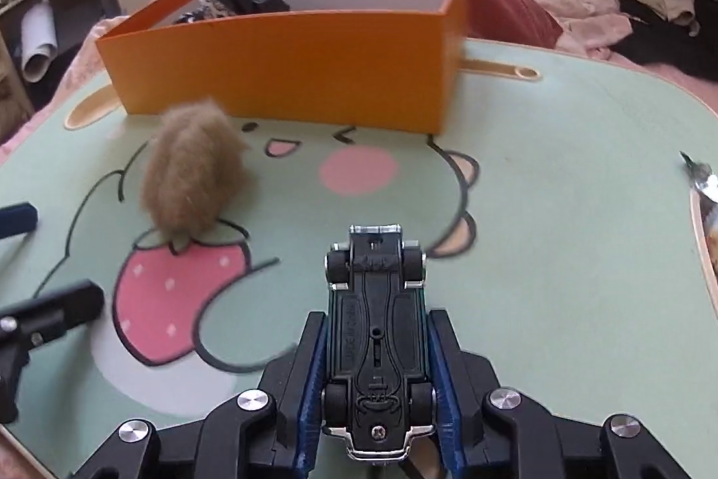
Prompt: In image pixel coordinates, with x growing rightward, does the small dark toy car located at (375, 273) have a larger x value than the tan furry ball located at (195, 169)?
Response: yes

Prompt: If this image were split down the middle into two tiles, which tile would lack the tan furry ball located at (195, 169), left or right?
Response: right

